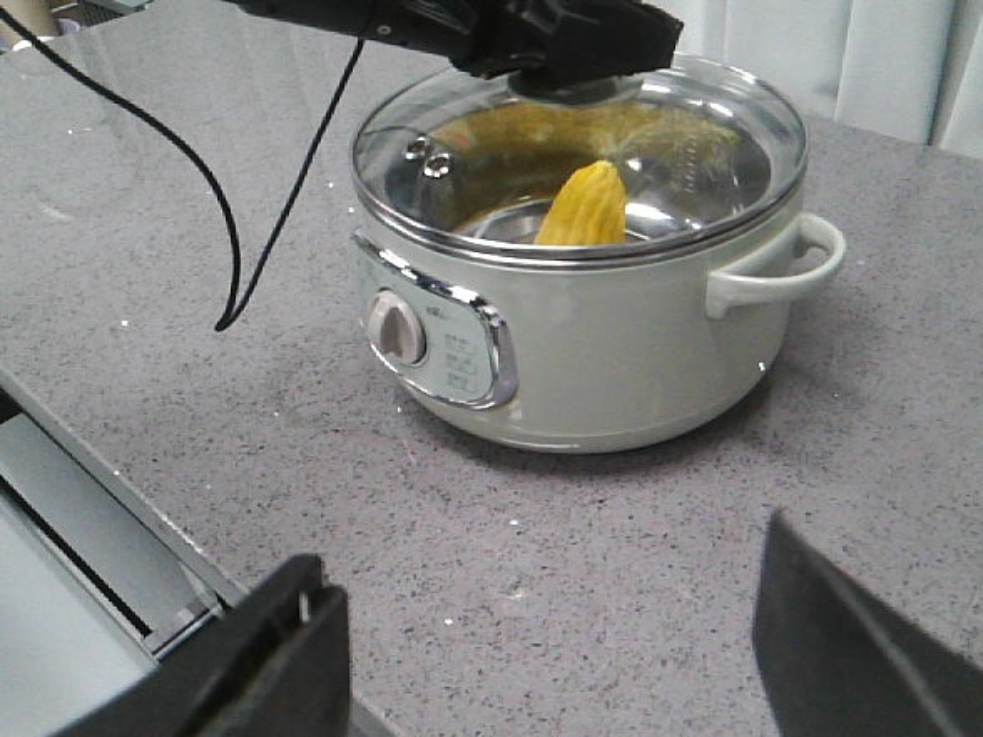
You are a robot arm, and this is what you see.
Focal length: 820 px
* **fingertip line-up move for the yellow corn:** Right 2.5 centimetres; up 0.0 centimetres
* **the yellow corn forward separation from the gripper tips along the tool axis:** 38.2 centimetres
